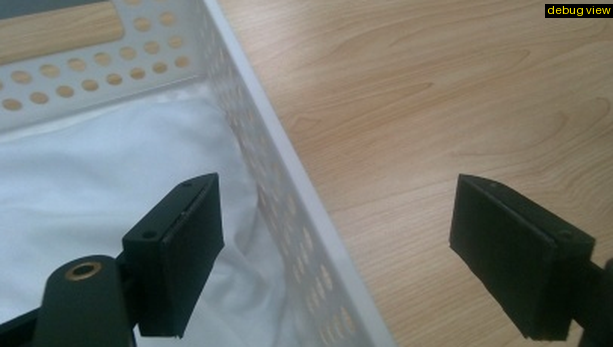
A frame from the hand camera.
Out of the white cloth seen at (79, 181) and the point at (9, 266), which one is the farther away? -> The white cloth seen at (79, 181)
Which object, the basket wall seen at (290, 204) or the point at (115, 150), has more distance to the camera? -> The point at (115, 150)
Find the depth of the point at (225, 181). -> Around 163mm
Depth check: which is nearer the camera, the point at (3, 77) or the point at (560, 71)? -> The point at (3, 77)
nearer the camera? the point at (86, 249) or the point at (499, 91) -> The point at (86, 249)
